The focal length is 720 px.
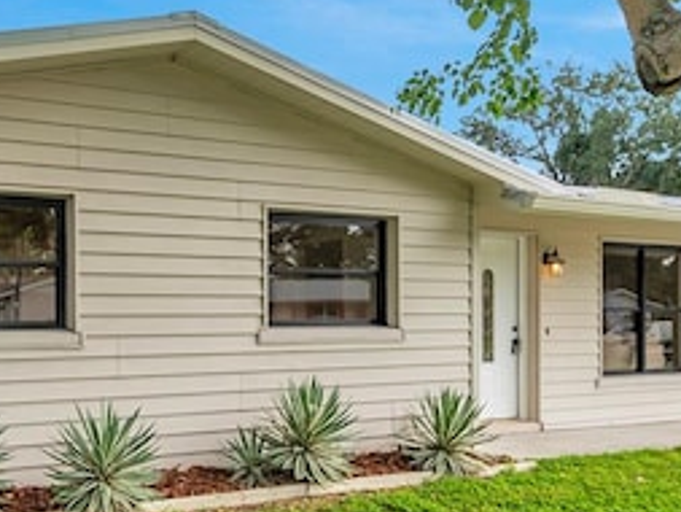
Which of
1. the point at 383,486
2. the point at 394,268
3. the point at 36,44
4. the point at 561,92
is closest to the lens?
the point at 36,44

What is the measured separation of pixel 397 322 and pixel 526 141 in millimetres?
23060

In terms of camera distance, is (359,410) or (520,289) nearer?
(359,410)

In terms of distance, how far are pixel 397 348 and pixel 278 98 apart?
100 inches

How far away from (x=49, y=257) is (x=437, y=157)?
364 centimetres

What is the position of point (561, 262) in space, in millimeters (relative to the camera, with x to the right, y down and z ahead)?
(2412, 118, 9220)

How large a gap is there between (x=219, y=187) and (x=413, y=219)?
6.74 ft

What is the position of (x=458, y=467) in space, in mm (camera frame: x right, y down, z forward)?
(934, 1812, 6430)

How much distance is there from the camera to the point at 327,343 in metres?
6.54

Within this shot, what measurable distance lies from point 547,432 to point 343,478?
3.70 metres

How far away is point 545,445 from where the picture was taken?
26.1 feet

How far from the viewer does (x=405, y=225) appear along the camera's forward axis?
7.14 metres

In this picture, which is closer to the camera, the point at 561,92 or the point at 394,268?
the point at 394,268

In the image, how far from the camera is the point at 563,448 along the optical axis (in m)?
7.84

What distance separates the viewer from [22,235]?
16.8 ft

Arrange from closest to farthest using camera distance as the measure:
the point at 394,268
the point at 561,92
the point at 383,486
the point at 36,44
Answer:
the point at 36,44, the point at 383,486, the point at 394,268, the point at 561,92

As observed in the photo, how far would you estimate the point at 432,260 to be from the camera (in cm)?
732

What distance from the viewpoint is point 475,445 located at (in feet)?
22.9

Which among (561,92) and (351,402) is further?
(561,92)

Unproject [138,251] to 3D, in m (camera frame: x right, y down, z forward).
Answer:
(-1.61, -0.03, 5.51)

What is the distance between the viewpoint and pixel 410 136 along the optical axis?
21.9ft

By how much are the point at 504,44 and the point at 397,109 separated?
1.33 meters

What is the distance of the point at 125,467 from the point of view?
4.74 m
